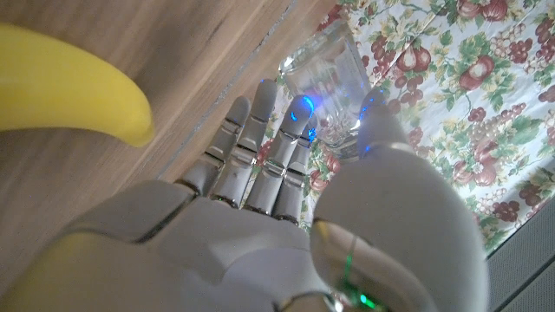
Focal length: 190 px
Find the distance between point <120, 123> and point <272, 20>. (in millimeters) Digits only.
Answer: 246
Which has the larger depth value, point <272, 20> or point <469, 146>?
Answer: point <469, 146>
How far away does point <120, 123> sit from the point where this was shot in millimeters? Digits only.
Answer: 116
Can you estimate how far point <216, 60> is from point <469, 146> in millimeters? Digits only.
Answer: 707
